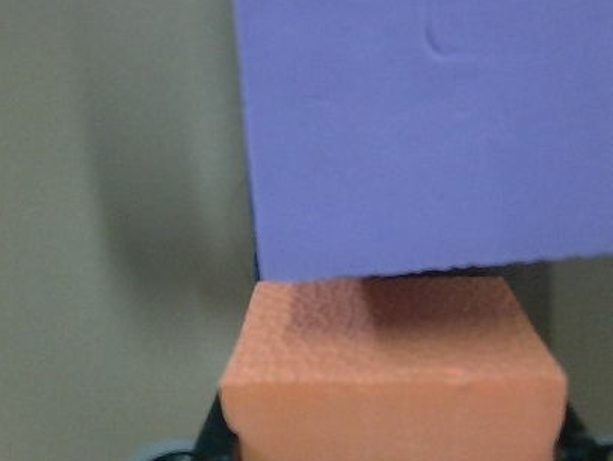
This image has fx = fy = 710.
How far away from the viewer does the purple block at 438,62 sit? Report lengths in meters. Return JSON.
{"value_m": 0.104}
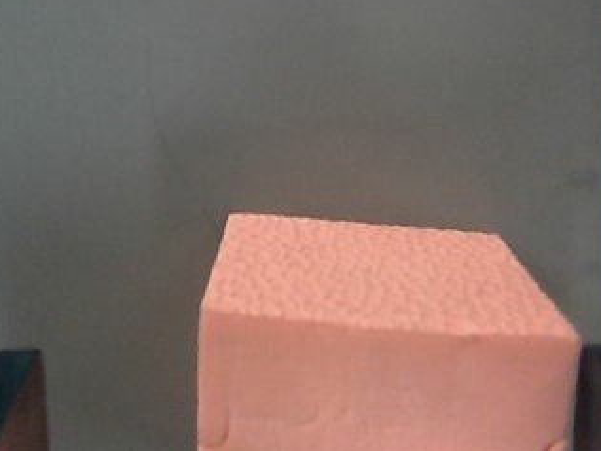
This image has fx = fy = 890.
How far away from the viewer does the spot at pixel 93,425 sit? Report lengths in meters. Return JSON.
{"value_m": 0.214}
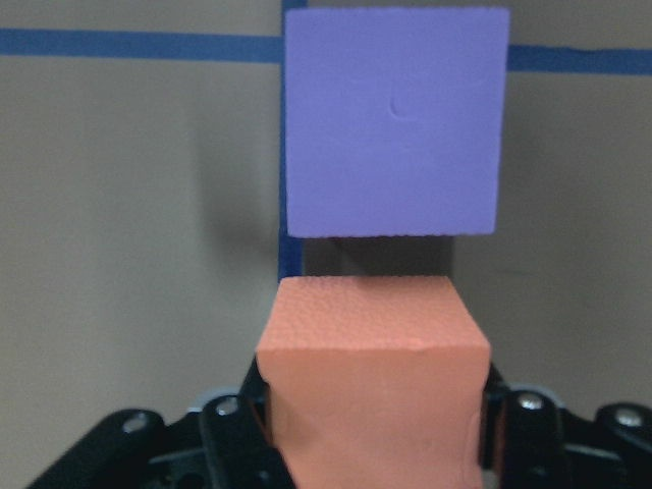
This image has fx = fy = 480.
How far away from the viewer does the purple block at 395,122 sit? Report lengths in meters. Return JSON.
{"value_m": 0.128}
